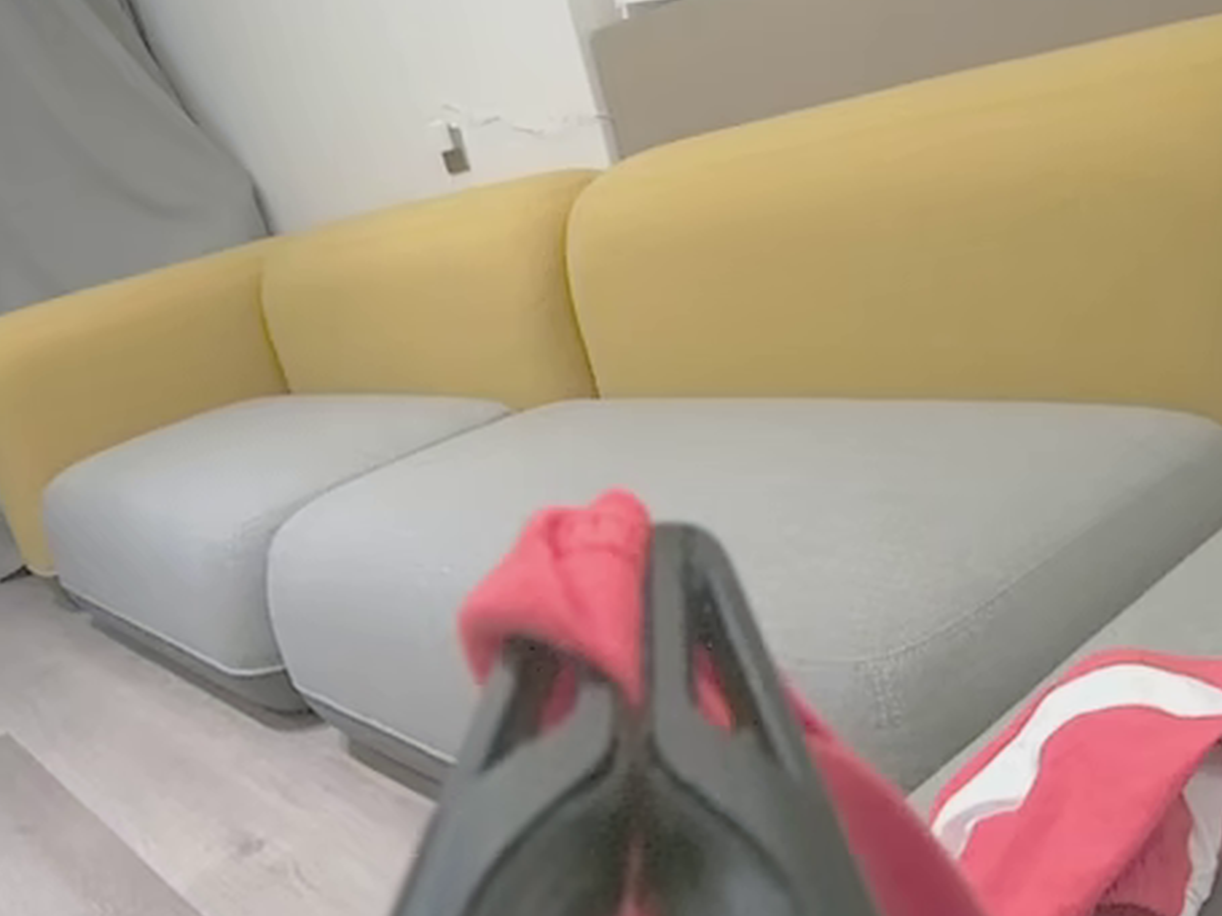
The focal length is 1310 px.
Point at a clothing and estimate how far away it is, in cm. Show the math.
Location: (1099, 804)
Edges: (1075, 666), (1207, 890)
Span in pixels = √((1207 − 1075)² + (890 − 666)²) = 260 px
True span ≈ 10.2 cm
Distance = focal length × true span / span in pixels = 1310 × 10.2 / 260 = 51.4 cm
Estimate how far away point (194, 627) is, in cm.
205.0
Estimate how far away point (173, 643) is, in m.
2.220
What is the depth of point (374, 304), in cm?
263.0
